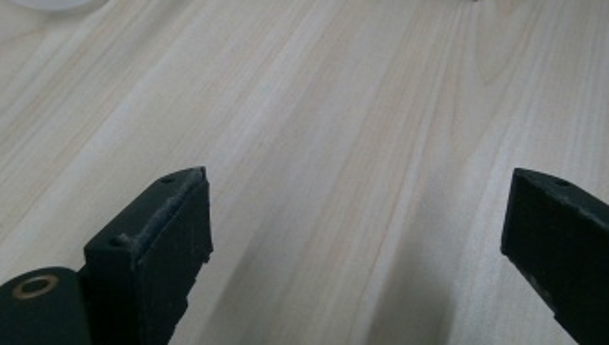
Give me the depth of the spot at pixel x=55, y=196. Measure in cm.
13.1 centimeters

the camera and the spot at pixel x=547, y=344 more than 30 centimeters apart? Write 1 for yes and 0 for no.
0

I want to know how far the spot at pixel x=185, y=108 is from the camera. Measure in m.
0.146 meters

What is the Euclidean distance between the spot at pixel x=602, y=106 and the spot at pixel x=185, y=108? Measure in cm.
16.3 centimeters

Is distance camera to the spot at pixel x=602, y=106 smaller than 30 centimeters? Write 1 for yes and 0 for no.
1

